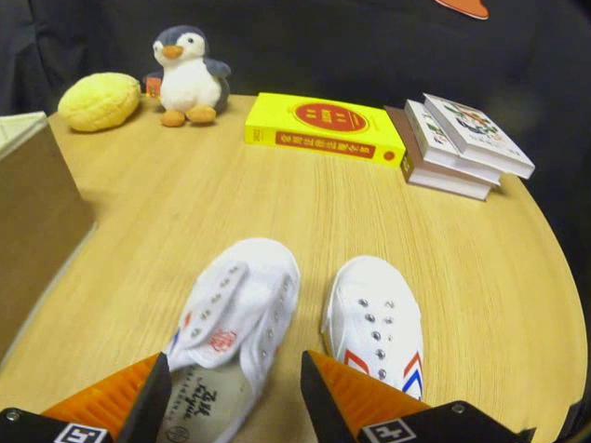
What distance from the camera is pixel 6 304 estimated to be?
0.567ft

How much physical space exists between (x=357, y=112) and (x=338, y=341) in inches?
19.03

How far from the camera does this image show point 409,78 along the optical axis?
24.17 inches

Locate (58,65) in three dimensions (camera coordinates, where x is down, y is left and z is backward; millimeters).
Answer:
(-622, 735, -650)

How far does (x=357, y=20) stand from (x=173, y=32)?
397mm

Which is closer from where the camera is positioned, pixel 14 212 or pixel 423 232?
pixel 14 212

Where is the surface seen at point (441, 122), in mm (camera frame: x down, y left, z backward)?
(-208, -279, -494)

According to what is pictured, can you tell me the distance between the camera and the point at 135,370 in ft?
0.349

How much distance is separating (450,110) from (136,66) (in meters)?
0.833

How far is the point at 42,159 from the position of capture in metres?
0.203

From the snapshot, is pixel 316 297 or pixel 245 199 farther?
pixel 245 199

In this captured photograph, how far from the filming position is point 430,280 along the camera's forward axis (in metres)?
0.313

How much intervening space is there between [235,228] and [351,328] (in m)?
0.190

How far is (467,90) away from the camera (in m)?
0.595

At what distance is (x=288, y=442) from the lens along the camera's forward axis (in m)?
0.172

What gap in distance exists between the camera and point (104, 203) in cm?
34.7
